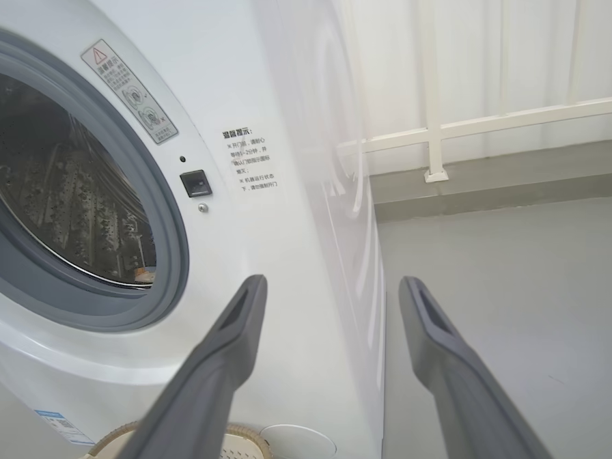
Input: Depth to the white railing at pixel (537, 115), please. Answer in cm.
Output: Roughly 99.8 cm.
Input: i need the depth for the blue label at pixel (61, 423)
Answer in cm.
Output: It's 57.0 cm away.
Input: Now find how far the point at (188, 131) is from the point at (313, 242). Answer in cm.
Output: approx 13.1 cm
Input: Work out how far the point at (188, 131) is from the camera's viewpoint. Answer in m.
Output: I'd estimate 0.274 m.
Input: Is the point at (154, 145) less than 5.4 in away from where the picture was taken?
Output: no
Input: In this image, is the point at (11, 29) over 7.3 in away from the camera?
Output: yes
